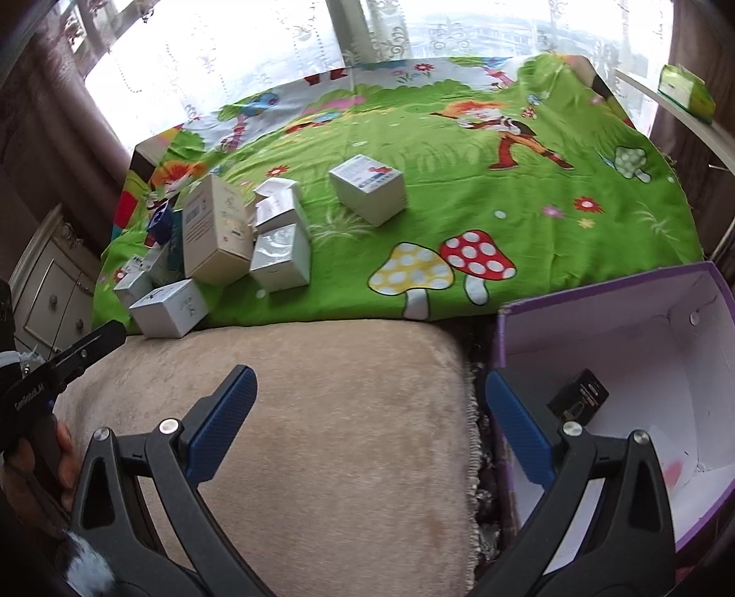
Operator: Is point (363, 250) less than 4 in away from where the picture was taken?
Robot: nope
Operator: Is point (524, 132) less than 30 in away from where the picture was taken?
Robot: yep
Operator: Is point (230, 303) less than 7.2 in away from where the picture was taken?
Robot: nope
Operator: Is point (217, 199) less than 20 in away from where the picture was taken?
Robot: yep
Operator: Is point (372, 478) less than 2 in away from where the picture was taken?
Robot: nope
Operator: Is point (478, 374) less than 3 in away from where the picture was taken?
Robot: nope
